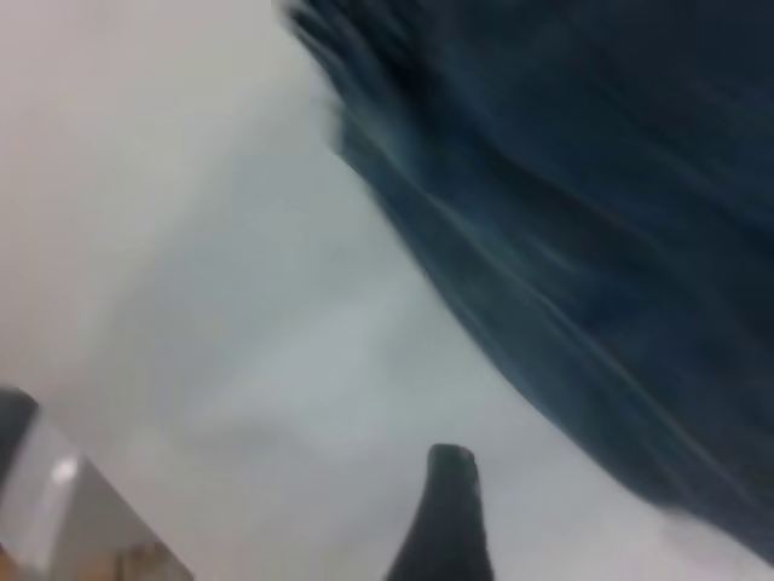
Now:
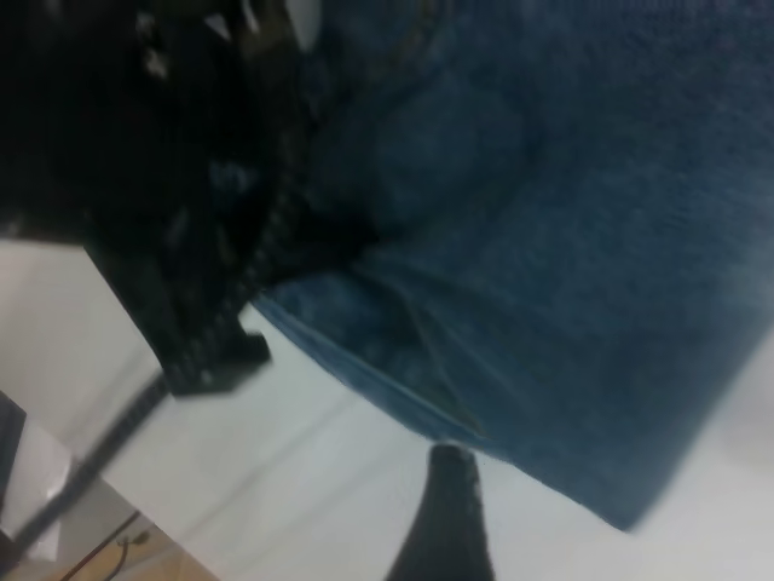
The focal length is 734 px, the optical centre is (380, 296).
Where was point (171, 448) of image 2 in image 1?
[255, 536]
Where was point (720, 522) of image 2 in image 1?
out of view
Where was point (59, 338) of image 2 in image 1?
[119, 366]
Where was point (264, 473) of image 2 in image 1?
out of view
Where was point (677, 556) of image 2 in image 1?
out of view
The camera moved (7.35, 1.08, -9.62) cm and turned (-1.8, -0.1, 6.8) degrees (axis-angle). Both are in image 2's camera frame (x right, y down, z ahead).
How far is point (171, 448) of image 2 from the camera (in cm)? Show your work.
Same point in image 1: (255, 536)
Lens distortion: small
With the camera's turn undone = (255, 536) rotated by (1.8, 0.1, -6.8) degrees = (285, 524)
Shift in x = 285 - 171 = 114 px
Pixels from centre = 285 - 380 = -95 px
Depth = (focal length * move right - pixels from centre * move ahead) / shift = (734 * 7.35 - (-95) * (-9.62)) / 114 = (5394.9 - 913.9) / 114 = 4481 / 114 = 39.3 cm
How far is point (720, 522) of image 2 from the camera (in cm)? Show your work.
Same point in image 1: out of view, so can't triangulate
Depth ~ 24.1 cm
